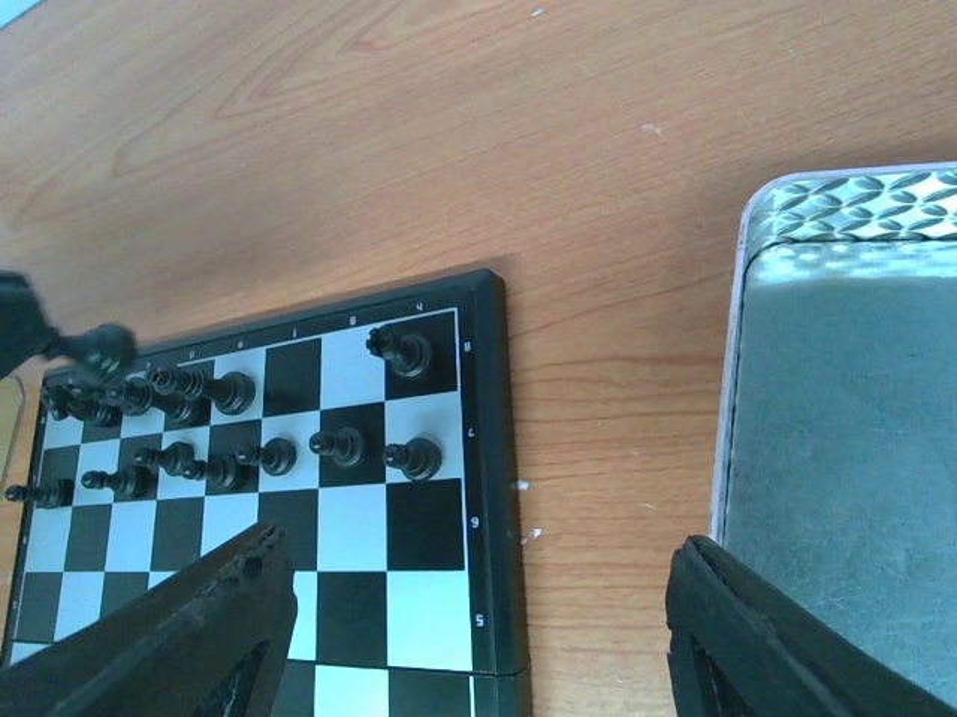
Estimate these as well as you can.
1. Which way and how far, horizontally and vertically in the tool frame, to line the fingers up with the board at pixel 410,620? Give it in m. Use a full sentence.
To line the gripper up with the board at pixel 410,620 in its own frame, it should move 0.026 m left and 0.104 m down.
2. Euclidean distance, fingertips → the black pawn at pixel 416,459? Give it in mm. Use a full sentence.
Measured at the fingertips, my distance to the black pawn at pixel 416,459 is 115 mm.
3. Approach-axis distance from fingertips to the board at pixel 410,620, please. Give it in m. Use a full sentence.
The forward distance from the fingertips along the gripper's axis to the board at pixel 410,620 is 0.068 m.
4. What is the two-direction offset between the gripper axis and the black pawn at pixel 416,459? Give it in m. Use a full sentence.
The in-plane displacement from the gripper axis to the black pawn at pixel 416,459 amounts to 0.025 m left and 0.056 m down.
